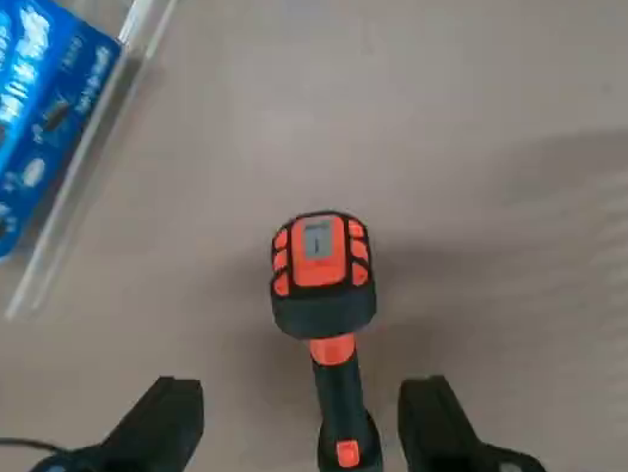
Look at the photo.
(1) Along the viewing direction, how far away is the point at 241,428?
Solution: Seen from the camera, the point at 241,428 lies at a depth of 39.4 centimeters.
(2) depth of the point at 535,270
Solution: The point at 535,270 sits 36.3 centimeters from the camera.
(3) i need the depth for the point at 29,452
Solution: By my estimate, the point at 29,452 is 40.5 centimeters from the camera.
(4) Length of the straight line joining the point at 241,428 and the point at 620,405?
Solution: The distance from the point at 241,428 to the point at 620,405 is 32.3 centimeters.
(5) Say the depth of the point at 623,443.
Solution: The depth of the point at 623,443 is 38.3 centimeters.
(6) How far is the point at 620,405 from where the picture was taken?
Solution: The distance between the camera and the point at 620,405 comes out to 37.8 centimeters.
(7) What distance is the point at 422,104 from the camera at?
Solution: The point at 422,104 sits 34.7 centimeters from the camera.
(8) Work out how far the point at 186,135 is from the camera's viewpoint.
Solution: Seen from the camera, the point at 186,135 lies at a depth of 35.8 centimeters.
